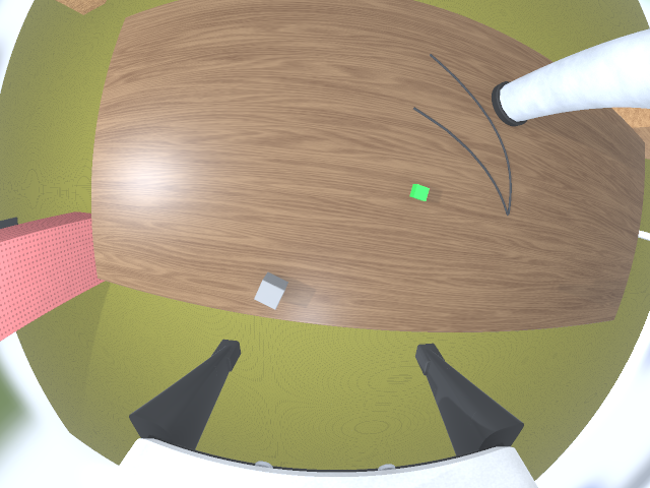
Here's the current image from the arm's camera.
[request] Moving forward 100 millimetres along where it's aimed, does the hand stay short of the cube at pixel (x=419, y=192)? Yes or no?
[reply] yes
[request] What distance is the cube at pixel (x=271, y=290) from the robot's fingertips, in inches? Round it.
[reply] It measures 11 inches.
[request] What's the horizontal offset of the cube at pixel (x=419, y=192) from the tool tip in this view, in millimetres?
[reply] Best guess: 143 millimetres to the right.
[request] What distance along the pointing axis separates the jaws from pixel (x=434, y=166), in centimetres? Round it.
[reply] About 30 centimetres.
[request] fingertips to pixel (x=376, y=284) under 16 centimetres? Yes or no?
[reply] no
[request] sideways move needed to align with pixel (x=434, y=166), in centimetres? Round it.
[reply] 18 centimetres to the right, roughly.
